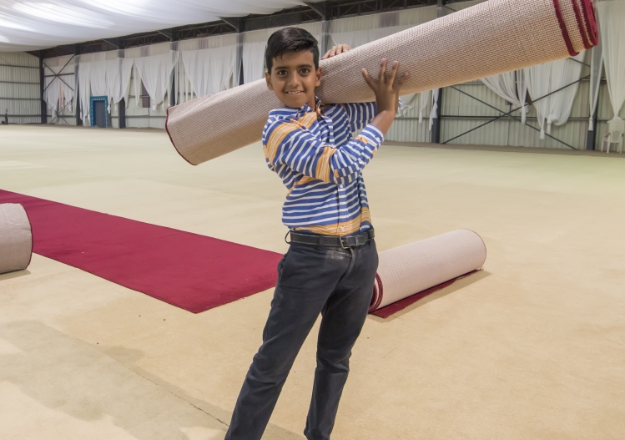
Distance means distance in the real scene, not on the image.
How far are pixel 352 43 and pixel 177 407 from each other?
2009 centimetres

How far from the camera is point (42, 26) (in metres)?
22.1

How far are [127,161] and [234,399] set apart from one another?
9.89 m

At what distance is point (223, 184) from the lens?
8.20 metres

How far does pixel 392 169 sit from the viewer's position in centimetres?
1108

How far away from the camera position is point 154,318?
318 centimetres

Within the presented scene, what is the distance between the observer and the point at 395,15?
19809 mm

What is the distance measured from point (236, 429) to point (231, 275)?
7.44 feet

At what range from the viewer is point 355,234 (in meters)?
1.75

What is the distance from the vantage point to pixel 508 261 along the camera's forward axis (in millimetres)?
4721

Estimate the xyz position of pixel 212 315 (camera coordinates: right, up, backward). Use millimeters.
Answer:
(-580, -540, -3275)

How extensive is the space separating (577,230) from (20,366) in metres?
5.18

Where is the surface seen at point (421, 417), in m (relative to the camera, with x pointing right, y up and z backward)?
(0.41, -0.76, -2.38)

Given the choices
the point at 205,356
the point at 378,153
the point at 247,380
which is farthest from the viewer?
the point at 378,153

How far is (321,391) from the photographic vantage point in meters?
1.94

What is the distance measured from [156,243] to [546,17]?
3.78m

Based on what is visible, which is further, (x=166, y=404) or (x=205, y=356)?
(x=205, y=356)

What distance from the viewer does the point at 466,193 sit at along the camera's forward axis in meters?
8.13

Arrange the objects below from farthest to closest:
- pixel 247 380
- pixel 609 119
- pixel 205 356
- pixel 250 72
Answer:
pixel 250 72, pixel 609 119, pixel 205 356, pixel 247 380

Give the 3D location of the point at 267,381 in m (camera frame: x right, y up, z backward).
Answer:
(-0.14, -0.47, -1.74)

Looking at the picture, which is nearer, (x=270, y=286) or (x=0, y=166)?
(x=270, y=286)

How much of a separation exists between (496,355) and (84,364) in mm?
1974
